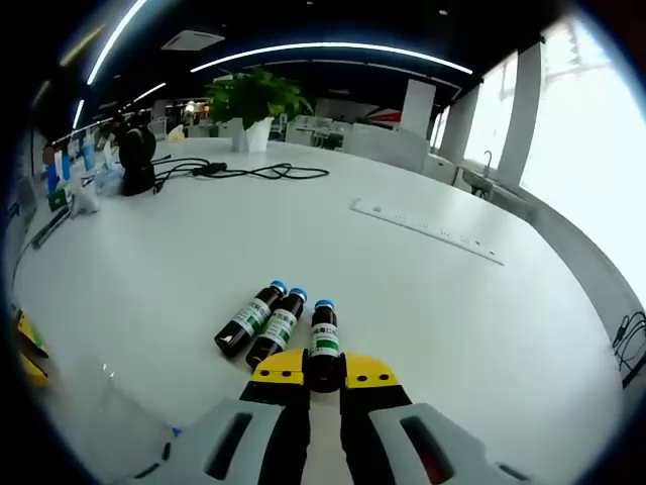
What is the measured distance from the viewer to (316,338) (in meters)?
0.110

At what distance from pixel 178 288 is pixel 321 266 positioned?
0.469 ft

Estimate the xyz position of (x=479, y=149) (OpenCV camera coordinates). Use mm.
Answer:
(2534, -1721, 2725)

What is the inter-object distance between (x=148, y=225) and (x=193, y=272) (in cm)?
14.4

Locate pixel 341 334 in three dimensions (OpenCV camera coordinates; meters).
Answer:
(0.007, 0.064, 0.151)

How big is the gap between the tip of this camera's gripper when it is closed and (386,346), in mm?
40

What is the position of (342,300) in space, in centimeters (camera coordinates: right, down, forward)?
(0.9, 4.4, 18.1)

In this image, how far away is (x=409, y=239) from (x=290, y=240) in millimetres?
168

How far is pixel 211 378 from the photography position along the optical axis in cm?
10.1

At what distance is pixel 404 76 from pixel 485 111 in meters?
2.488

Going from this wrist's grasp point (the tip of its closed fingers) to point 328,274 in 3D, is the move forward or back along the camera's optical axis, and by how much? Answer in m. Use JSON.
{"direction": "forward", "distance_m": 0.080}

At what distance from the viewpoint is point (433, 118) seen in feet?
15.063

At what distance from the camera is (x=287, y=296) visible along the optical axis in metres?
0.157

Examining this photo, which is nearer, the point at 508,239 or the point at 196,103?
the point at 508,239

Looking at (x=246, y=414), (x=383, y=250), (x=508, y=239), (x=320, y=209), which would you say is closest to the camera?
(x=246, y=414)

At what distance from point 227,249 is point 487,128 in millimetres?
4052

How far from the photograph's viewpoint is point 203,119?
3936mm

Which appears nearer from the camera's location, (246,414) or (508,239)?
(246,414)

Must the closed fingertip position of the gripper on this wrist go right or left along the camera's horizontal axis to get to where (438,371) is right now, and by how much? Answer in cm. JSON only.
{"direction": "right", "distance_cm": 7.0}

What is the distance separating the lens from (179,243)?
0.667ft

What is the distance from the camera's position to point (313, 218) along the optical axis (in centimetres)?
30.0

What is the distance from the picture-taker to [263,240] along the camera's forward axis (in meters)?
0.236

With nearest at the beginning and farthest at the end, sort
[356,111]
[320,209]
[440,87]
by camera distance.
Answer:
1. [320,209]
2. [440,87]
3. [356,111]

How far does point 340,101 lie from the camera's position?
491.0 centimetres

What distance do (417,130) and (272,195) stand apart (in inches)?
212.47

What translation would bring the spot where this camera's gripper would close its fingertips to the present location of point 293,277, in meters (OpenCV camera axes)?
(-0.047, -0.029, 0.067)
